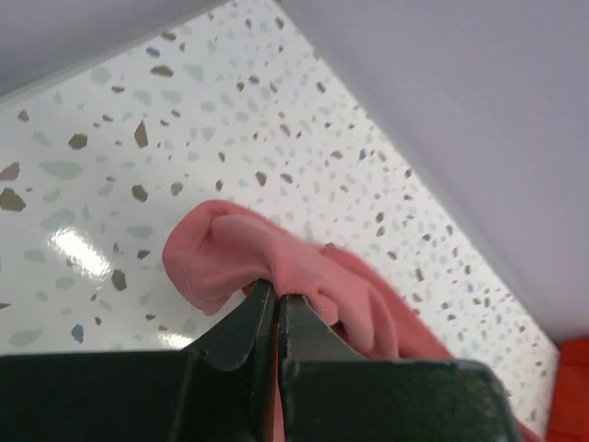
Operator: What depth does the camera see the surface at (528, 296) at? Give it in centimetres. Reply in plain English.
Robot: The surface at (528, 296) appears at a camera distance of 71.6cm.
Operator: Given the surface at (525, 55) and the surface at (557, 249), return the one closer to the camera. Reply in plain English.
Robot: Of the two, the surface at (525, 55) and the surface at (557, 249), the one nearest the camera is the surface at (525, 55).
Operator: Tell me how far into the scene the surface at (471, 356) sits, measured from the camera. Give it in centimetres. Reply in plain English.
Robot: From where the picture was taken, the surface at (471, 356) is about 58.1cm away.
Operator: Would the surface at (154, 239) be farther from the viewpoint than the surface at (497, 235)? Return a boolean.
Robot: false
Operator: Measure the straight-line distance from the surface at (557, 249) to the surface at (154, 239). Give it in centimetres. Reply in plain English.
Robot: The surface at (557, 249) and the surface at (154, 239) sit about 65.2cm from each other.
